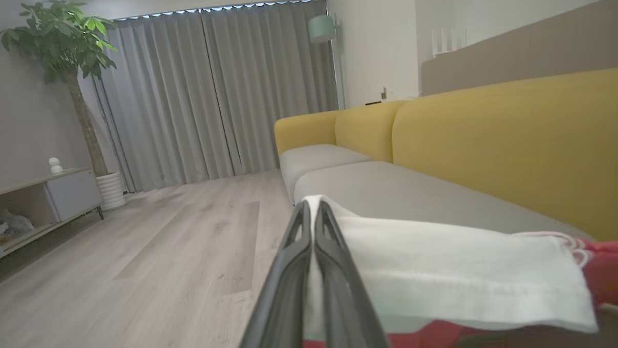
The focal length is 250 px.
The camera's distance to the spot at (343,156) comes out to 171 centimeters.
The spot at (363,188) lies at roughly 93 centimeters from the camera.
Of the two, the spot at (88,178) and the spot at (88,299), the farther is the spot at (88,178).
